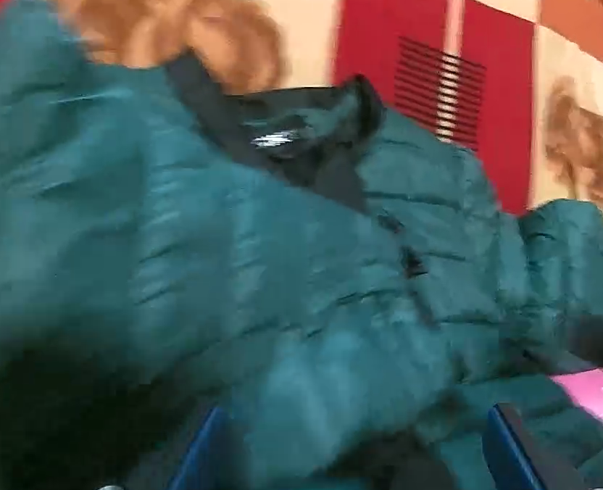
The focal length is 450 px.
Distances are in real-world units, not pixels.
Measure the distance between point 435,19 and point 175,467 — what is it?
1.498 feet

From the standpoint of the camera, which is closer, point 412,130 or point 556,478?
point 556,478

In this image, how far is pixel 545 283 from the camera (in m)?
0.350

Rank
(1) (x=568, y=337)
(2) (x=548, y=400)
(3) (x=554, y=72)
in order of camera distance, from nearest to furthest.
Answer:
1. (1) (x=568, y=337)
2. (2) (x=548, y=400)
3. (3) (x=554, y=72)

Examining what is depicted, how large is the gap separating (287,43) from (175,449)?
13.31 inches

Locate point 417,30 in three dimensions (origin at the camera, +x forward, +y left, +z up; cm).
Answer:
(39.9, -10.7, 21.6)

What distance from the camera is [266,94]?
0.343 metres

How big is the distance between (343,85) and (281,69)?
0.056 metres

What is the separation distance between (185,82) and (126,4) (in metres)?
0.090

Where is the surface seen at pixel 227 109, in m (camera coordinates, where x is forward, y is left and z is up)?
(0.304, 0.053, 0.096)

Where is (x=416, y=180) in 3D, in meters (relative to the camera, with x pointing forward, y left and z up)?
(0.359, -0.093, 0.054)

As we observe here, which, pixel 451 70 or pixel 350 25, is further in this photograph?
pixel 451 70

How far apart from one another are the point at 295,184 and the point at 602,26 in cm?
57.8

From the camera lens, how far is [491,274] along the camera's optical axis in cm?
35.6

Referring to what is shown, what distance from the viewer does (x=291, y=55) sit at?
352 mm

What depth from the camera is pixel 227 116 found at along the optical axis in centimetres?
30.0

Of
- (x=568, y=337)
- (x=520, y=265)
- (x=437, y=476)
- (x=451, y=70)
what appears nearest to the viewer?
(x=568, y=337)

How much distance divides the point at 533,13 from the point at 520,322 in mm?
389

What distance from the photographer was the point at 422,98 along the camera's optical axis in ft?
1.352

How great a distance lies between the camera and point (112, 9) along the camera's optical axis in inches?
11.36

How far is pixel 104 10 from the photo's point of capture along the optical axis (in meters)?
0.286

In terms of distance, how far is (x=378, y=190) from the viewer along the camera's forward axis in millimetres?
340
